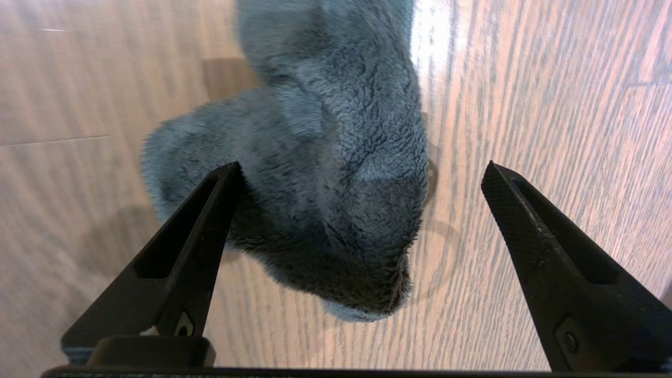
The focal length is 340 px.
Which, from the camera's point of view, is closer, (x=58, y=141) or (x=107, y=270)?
(x=58, y=141)

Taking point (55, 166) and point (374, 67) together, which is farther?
point (55, 166)

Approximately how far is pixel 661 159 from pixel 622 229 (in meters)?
0.053

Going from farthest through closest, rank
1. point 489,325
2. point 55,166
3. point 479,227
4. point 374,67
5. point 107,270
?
point 489,325
point 479,227
point 107,270
point 55,166
point 374,67

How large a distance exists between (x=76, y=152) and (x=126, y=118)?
30 mm

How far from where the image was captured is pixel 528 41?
16.2cm

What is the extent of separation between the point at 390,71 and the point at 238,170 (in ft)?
0.238

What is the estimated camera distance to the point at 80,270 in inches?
7.14

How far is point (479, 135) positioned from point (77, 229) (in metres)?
0.214

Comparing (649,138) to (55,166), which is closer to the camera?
(55,166)

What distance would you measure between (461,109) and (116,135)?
0.165m

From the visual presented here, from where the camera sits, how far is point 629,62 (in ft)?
0.584

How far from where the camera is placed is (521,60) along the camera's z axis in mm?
166

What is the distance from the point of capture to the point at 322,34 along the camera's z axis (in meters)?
0.134

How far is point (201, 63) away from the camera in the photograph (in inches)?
5.68

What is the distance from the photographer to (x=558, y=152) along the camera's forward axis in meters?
0.196

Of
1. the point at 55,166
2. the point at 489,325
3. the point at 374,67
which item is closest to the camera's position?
the point at 374,67

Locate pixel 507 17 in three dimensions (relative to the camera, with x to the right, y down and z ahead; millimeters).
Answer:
(80, -77, 155)

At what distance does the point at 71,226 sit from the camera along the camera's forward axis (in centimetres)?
16.9

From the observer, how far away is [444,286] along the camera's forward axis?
229mm

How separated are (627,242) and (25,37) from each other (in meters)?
0.364

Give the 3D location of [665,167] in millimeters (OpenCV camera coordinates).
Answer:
(216, -11, 216)

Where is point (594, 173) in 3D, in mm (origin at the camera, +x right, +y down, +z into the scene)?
(162, -7, 209)
